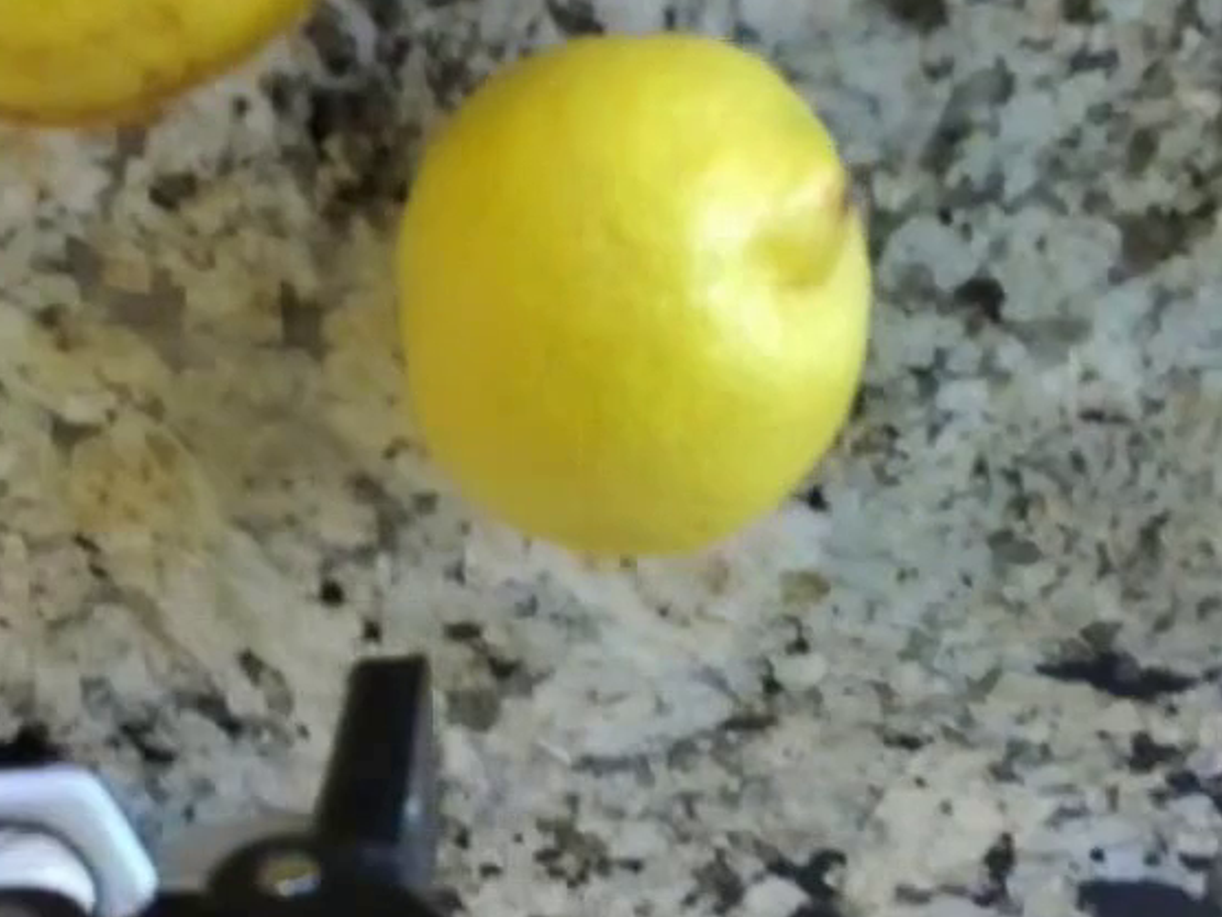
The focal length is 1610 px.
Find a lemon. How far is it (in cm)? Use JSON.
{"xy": [629, 225], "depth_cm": 17.8}
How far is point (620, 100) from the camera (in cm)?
18.2
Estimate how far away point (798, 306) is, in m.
0.185
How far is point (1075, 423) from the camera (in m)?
0.253
